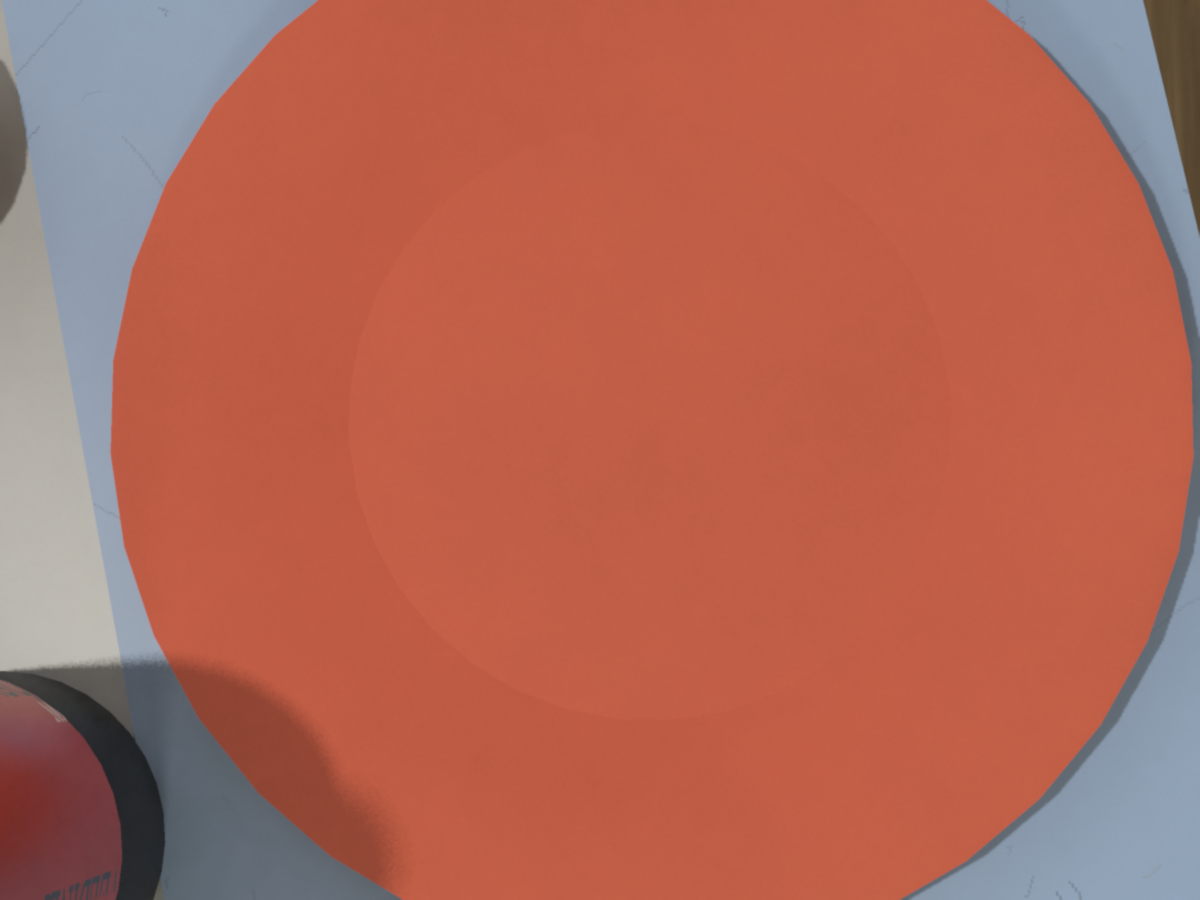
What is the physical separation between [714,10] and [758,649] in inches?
5.72

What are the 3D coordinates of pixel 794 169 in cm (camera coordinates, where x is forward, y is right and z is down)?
(49.5, 4.5, -6.4)

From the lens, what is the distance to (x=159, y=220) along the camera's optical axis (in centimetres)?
48.1

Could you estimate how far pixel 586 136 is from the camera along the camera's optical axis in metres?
0.50

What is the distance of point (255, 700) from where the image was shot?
1.551 ft

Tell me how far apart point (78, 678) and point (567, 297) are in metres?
0.14

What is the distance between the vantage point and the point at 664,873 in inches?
18.45

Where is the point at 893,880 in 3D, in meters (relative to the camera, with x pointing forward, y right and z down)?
(0.463, 0.063, 0.092)

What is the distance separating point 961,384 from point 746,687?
84mm

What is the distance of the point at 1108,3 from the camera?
0.50 metres

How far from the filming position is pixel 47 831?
396 mm

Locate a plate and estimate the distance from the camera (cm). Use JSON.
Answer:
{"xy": [652, 439], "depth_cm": 48.9}

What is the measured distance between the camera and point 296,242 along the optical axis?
0.49m

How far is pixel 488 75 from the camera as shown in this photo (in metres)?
0.49

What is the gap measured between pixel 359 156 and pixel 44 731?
0.488 feet
